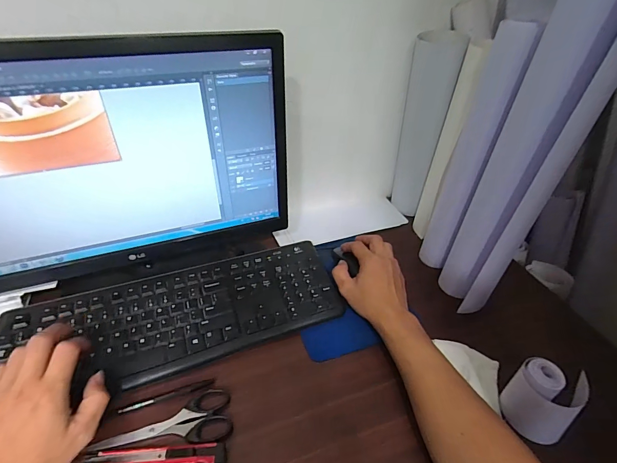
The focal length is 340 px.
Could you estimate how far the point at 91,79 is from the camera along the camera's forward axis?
0.34m

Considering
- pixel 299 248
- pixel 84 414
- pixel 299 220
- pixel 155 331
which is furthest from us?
pixel 299 220

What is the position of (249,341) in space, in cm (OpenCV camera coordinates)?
(-8.0, 14.8, 46.3)

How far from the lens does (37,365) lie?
324mm

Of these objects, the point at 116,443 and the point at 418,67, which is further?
the point at 418,67

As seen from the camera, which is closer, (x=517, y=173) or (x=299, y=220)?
(x=517, y=173)

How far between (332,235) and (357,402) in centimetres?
33.8

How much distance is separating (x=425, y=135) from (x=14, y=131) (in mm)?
563

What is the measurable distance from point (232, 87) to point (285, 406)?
15.17 inches

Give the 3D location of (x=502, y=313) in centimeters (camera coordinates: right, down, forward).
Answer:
(30.7, 12.9, 54.3)

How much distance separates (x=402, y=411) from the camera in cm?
40.4

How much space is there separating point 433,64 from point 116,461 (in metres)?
0.67

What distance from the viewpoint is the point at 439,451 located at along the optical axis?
1.144ft

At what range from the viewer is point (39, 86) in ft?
1.09

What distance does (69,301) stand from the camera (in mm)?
478

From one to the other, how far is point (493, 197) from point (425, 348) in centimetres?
21.0

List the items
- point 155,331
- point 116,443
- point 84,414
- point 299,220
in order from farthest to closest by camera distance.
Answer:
point 299,220
point 155,331
point 116,443
point 84,414

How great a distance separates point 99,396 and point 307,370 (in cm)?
23.5

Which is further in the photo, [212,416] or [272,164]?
[272,164]

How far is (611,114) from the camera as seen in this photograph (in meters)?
0.62

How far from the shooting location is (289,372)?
1.464ft

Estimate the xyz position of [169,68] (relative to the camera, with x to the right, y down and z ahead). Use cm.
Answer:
(-14.8, -17.3, 36.5)

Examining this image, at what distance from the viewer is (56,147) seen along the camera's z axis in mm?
365
